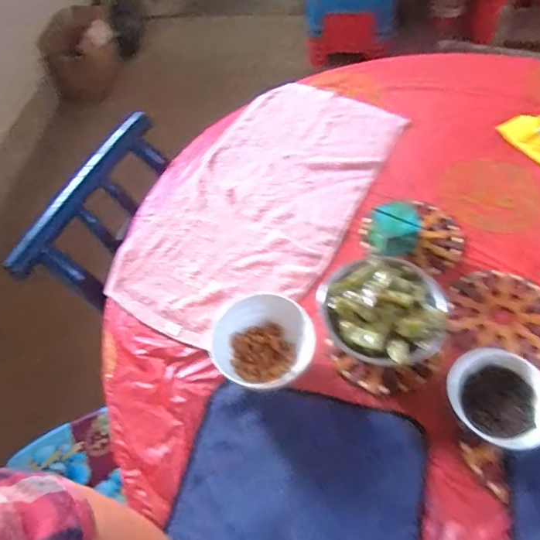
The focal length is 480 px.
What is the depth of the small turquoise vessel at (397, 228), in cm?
76.9
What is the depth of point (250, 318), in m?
0.65
